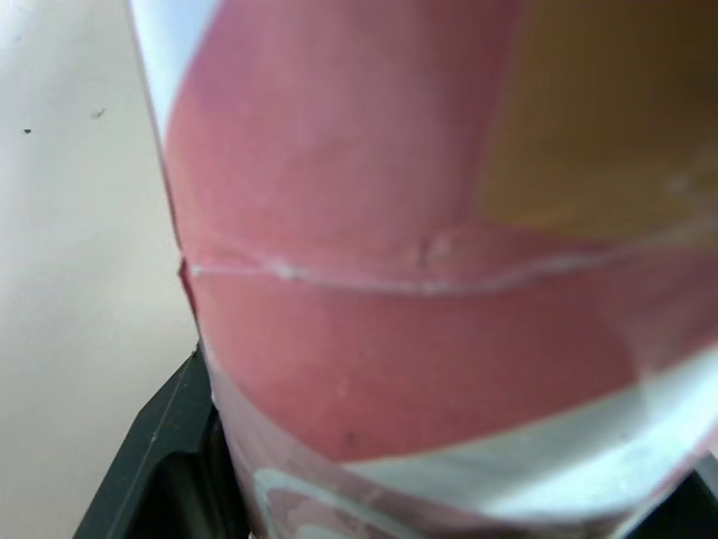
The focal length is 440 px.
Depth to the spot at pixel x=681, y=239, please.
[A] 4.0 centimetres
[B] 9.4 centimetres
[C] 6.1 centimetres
C
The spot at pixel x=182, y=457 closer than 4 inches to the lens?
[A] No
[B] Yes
B
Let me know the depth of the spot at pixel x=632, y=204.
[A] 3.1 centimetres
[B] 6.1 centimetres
B
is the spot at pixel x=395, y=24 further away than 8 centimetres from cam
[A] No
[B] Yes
A
